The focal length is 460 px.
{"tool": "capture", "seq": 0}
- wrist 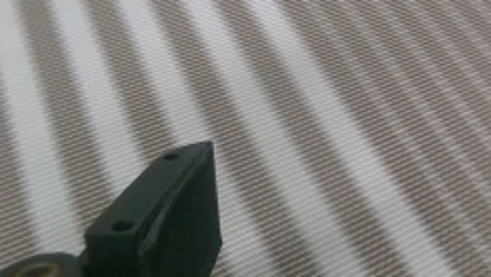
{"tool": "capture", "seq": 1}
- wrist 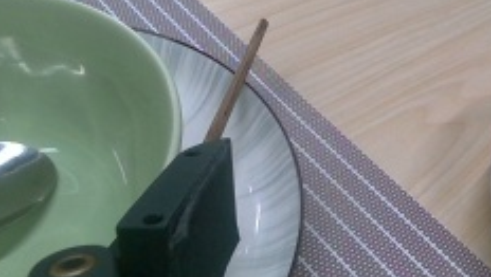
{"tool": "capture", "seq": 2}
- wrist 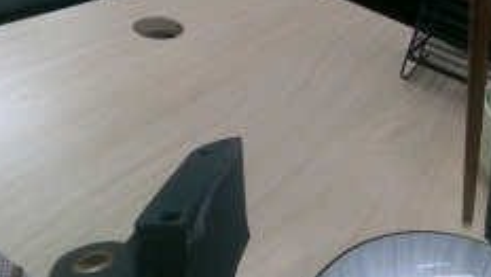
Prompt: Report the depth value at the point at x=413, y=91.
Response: Around 446 mm

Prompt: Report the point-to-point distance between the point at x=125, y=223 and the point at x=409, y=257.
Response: Around 170 mm

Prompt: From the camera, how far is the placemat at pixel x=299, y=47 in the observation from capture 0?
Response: Around 170 mm

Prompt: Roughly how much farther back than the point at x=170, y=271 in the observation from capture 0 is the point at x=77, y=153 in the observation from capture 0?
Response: Around 77 mm

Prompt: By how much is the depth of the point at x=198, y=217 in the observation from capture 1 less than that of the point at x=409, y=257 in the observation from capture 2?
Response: 168 mm

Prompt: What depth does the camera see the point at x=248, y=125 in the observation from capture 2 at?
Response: Around 378 mm

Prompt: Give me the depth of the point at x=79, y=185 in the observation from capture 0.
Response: Around 147 mm

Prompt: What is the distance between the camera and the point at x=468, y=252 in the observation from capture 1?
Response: Around 191 mm

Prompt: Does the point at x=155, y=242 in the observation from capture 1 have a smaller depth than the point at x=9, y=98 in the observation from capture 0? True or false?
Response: True

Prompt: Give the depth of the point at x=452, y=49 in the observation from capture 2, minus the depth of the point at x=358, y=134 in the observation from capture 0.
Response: 348 mm

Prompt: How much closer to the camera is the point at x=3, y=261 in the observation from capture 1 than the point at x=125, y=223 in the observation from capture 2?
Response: 126 mm

